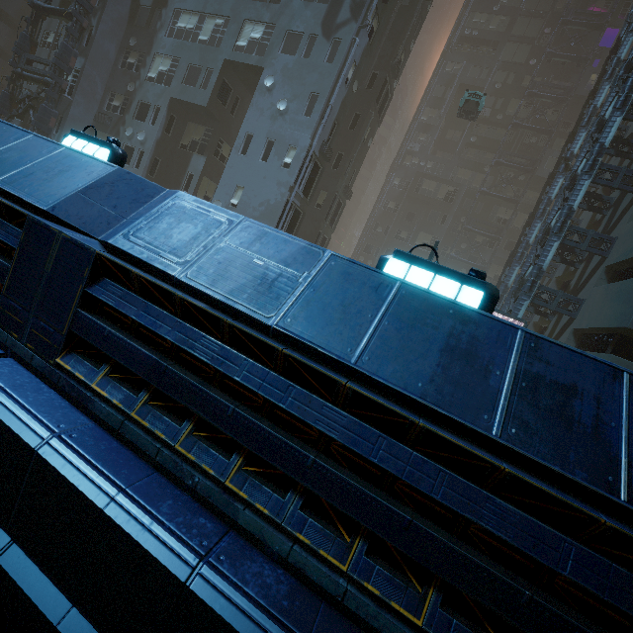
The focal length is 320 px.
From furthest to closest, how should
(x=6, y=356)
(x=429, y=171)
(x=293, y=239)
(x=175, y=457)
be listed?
(x=429, y=171) → (x=6, y=356) → (x=293, y=239) → (x=175, y=457)

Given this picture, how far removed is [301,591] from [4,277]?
3.93 metres

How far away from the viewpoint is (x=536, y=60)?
1419 inches

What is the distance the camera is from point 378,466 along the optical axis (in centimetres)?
221

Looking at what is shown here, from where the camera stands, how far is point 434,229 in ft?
122

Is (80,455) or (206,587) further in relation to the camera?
(80,455)

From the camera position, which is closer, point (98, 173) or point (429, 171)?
point (98, 173)

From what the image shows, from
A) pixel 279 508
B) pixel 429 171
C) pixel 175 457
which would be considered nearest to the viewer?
pixel 279 508

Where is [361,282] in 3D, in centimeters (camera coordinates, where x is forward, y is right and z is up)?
(260, 37, 28)

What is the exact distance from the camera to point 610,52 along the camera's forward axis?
21.6 m

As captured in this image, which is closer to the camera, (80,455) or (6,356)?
(80,455)

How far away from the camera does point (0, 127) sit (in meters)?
4.22

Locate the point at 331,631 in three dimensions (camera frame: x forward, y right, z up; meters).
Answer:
(1.88, 0.09, -1.88)

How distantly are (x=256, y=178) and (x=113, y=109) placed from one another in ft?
43.2

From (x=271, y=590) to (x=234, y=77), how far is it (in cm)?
2568

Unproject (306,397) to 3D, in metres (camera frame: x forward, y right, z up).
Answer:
(2.22, -0.07, -0.57)

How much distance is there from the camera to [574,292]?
15.9 metres

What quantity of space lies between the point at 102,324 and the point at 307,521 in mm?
2322

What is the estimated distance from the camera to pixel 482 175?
37.4 metres

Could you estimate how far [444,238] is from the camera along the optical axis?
125 feet

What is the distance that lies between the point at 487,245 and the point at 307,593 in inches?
1629

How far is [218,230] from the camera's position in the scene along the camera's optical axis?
9.77 feet

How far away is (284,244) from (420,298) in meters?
1.28
